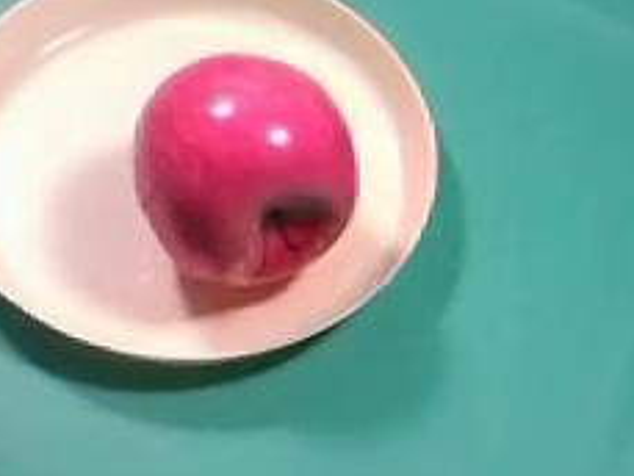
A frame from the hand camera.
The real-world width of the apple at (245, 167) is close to 0.073m.
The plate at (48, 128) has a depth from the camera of 0.523m.
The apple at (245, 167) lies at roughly 0.433m from the camera.
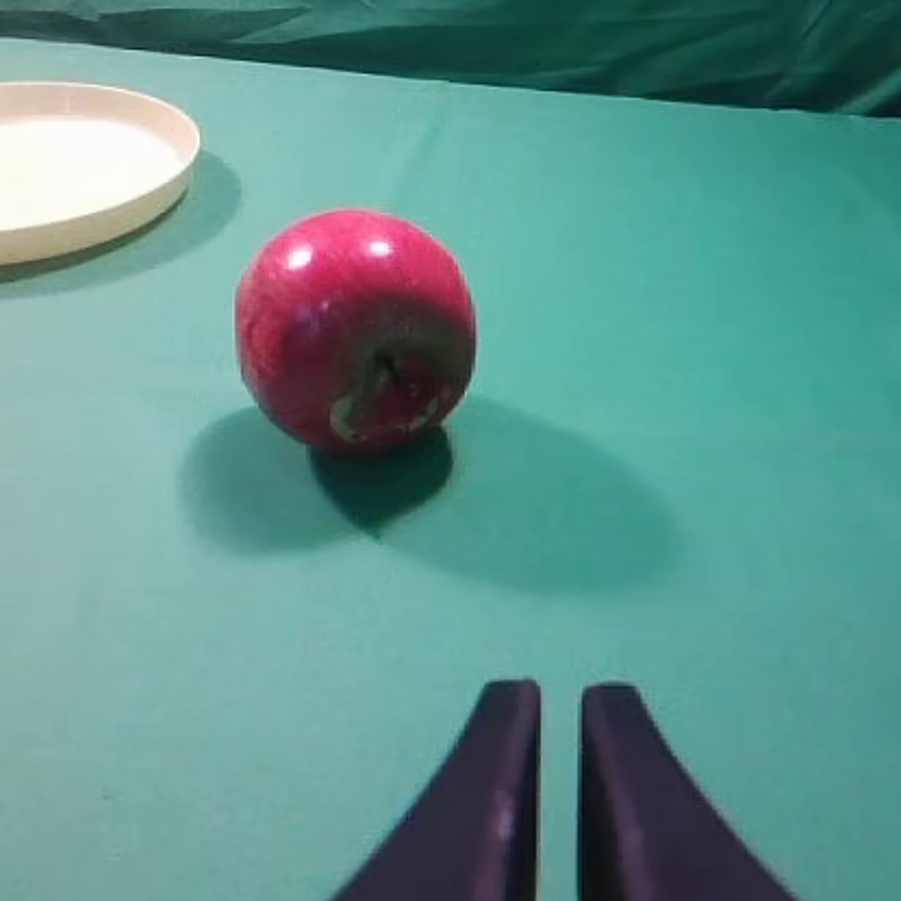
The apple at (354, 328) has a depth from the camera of 0.327m.
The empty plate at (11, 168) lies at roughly 0.537m from the camera.
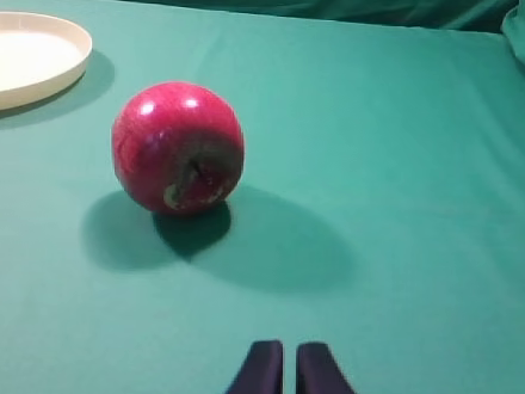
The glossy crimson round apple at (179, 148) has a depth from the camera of 0.327m.
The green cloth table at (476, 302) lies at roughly 0.331m from the camera.
